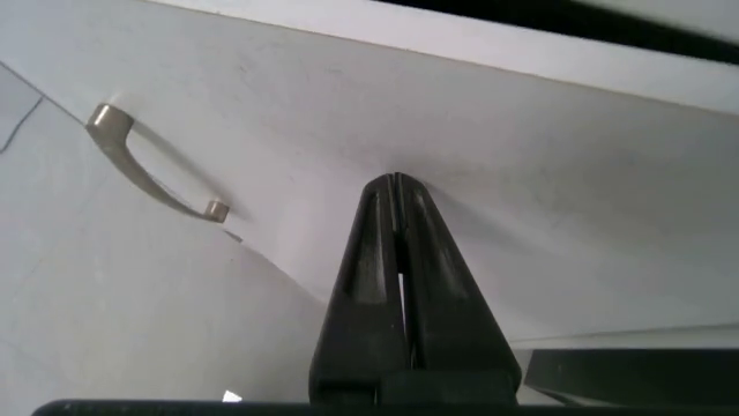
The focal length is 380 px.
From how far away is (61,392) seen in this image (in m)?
0.913

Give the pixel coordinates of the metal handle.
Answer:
(150,173)
